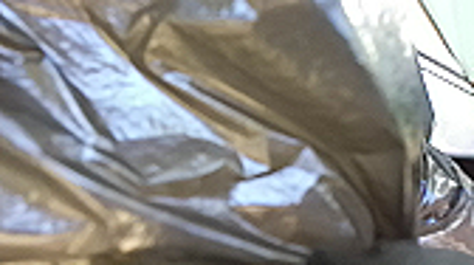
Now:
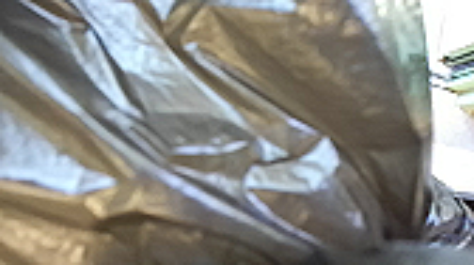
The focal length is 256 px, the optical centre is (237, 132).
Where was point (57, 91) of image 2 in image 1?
[20, 130]
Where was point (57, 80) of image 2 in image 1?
[18, 118]
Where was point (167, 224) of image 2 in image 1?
[150, 253]
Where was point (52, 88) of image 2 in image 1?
[13, 128]
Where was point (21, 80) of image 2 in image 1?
out of view
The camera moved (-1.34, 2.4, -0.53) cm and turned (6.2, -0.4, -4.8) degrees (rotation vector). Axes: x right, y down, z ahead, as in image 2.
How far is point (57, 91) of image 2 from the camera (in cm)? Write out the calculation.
Same point in image 1: (20, 130)
Lens distortion: small
With the camera's turn undone = (20, 130) rotated by (-6.2, 0.4, 4.8) degrees = (23, 140)
Shift in y = 140 - 91 = 49 px
Pixels from centre = 140 - 132 = 8 px
Depth = (focal length · move down - pixels from centre · move ahead) / shift = (256 · 2.4 - 8 · (-0.53)) / 49 = (614.4 - (-4.24)) / 49 = 618.64 / 49 = 12.6 cm
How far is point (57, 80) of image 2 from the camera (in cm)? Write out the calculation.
Same point in image 1: (18, 118)
Lens distortion: small
With the camera's turn undone = (18, 118) rotated by (-6.2, 0.4, 4.8) degrees = (23, 128)
Shift in y = 128 - 80 = 48 px
Pixels from centre = 128 - 132 = -4 px
Depth = (focal length · move down - pixels from centre · move ahead) / shift = (256 · 2.4 - (-4) · (-0.53)) / 48 = (614.4 - 2.12) / 48 = 612.28 / 48 = 12.8 cm
